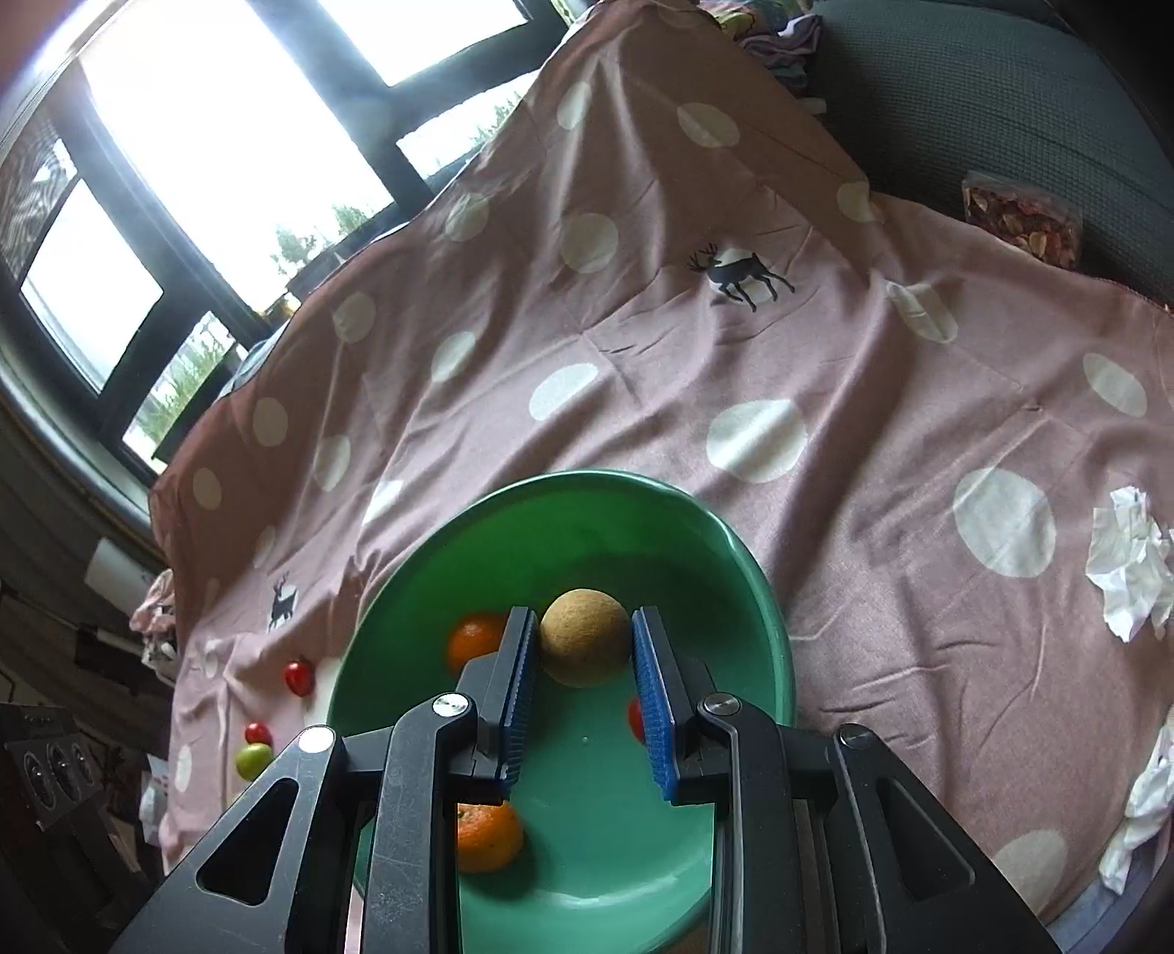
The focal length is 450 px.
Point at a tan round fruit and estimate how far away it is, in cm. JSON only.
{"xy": [585, 634], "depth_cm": 10.9}
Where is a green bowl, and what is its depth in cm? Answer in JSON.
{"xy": [609, 872], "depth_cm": 14.5}
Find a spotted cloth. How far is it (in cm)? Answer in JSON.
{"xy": [910, 432], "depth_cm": 21.0}
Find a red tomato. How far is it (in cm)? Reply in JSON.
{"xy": [299, 674], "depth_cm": 30.8}
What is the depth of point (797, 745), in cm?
6.9
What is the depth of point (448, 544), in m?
0.216
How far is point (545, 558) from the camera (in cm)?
22.8
